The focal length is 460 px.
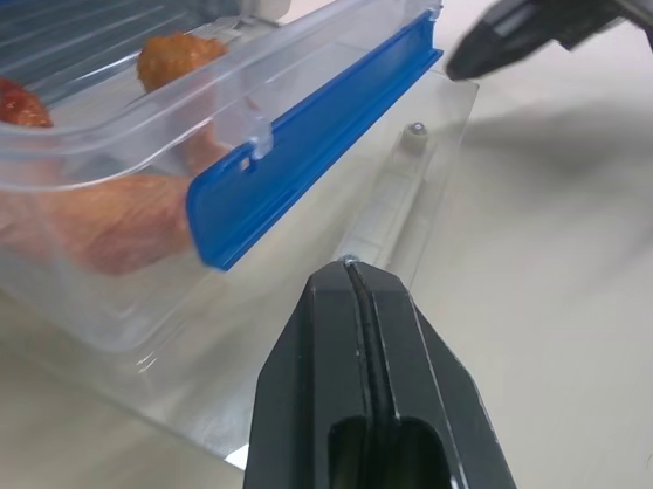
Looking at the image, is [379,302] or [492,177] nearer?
[379,302]

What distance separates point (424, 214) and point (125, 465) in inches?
6.02

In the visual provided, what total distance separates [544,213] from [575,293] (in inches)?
1.93

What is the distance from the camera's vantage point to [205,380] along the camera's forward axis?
143mm

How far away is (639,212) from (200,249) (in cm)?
22.3

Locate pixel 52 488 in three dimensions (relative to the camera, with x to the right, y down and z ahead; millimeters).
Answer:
(-70, 63, 115)

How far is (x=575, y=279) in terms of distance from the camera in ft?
0.645

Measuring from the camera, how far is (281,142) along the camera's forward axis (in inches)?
5.42

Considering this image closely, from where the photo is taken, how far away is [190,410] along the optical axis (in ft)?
0.442

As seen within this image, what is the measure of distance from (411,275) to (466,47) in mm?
159

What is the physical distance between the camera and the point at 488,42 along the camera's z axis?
0.261 meters

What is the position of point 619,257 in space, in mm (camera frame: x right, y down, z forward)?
(132, 6, 210)

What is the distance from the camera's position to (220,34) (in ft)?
0.919

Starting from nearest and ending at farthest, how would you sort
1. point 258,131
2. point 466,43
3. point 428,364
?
1. point 428,364
2. point 258,131
3. point 466,43

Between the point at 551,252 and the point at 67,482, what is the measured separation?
0.653 feet

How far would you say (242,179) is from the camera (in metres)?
0.128

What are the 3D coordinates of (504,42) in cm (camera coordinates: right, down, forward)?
(9.9, -11.3, 25.8)

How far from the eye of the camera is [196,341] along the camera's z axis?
0.153 meters

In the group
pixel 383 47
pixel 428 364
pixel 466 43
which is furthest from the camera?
pixel 466 43

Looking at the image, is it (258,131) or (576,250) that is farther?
(576,250)

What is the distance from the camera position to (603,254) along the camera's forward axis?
8.27 inches

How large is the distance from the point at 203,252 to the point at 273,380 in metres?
0.071

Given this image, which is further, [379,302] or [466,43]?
[466,43]
